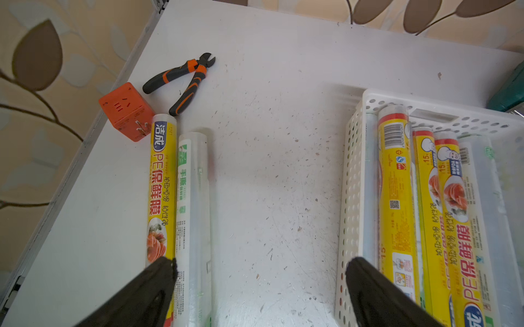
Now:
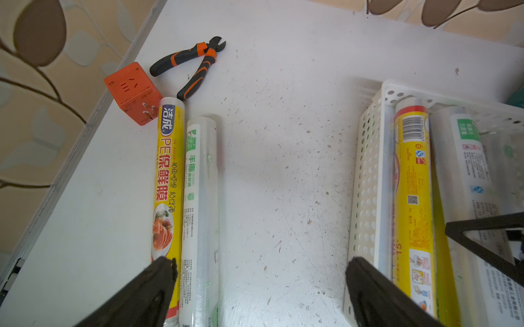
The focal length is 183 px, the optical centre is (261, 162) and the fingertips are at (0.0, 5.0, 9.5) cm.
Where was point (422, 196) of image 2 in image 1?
[403, 201]
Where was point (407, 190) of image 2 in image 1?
[389, 195]
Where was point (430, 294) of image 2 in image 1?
[412, 296]
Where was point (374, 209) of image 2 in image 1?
[358, 215]
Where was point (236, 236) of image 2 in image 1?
[228, 246]
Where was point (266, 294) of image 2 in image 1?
[258, 302]
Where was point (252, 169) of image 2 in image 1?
[243, 180]
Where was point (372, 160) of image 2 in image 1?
[356, 167]
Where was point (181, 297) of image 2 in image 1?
[174, 309]
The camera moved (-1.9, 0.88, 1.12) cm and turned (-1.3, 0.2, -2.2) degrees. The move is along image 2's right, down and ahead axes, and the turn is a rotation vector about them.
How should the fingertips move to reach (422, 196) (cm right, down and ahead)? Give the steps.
Match in image 1: (403, 201)
Lens distortion: small
Corrected for the turn = (403, 201) rotated by (1.3, -0.2, 2.2) degrees = (400, 202)
Disparity in x = 400 - 422 = -22 px
Pixels from centre = 400 - 261 = 139 px
Depth = (focal length × move right - pixels from centre × move ahead) / disparity = (183 × (-1.9) - 139 × 1.12) / (-22) = (-347.7 - 155.68) / (-22) = -503.38 / (-22) = 22.9 cm
Right of the camera ≈ 20.2 cm
Down from the camera ≈ 4.0 cm
Offset = (right, down, depth) - fingertips = (20.2, 4.0, 22.9) - (0.0, 5.0, 9.5) = (20.2, -1.0, 13.4) cm
If I closed now, would that point be between the fingertips? no
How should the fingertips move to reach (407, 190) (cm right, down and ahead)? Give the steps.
Match in image 1: (389, 195)
Lens distortion: small
Corrected for the turn = (389, 195) rotated by (1.3, -0.2, 2.2) degrees = (386, 195)
Disparity in x = 386 - 407 = -21 px
Pixels from centre = 386 - 261 = 125 px
Depth = (focal length × move right - pixels from centre × move ahead) / disparity = (183 × (-1.9) - 125 × 1.12) / (-21) = (-347.7 - 140) / (-21) = -487.7 / (-21) = 23.2 cm
Right of the camera ≈ 18.5 cm
Down from the camera ≈ 3.3 cm
Offset = (right, down, depth) - fingertips = (18.5, 3.3, 23.2) - (0.0, 5.0, 9.5) = (18.5, -1.7, 13.7) cm
If I closed now, would that point be between the fingertips? no
